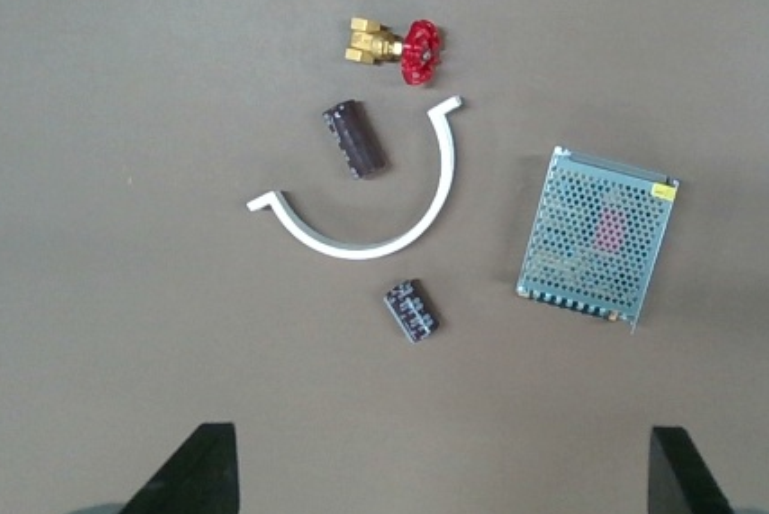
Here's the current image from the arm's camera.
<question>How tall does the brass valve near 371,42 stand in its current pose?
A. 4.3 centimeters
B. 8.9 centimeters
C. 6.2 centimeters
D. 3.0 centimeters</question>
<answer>A. 4.3 centimeters</answer>
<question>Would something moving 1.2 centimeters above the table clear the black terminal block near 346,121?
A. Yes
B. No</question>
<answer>B. No</answer>
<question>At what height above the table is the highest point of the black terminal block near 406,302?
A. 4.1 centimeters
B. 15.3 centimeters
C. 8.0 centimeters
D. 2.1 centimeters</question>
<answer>D. 2.1 centimeters</answer>
